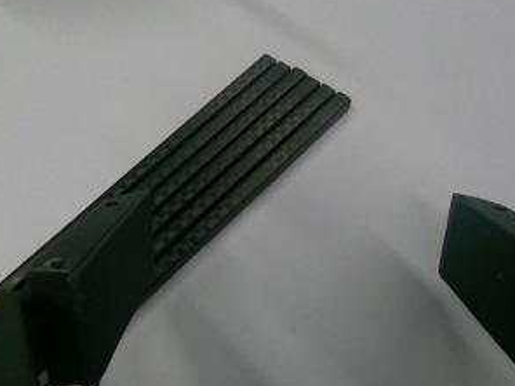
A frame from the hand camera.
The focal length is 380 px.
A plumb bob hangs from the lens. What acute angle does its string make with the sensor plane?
63°

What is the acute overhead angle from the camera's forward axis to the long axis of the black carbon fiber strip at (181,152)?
49°

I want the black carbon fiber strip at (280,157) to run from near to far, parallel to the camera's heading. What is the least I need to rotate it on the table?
48°

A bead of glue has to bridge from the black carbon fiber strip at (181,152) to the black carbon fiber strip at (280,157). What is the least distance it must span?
19 millimeters

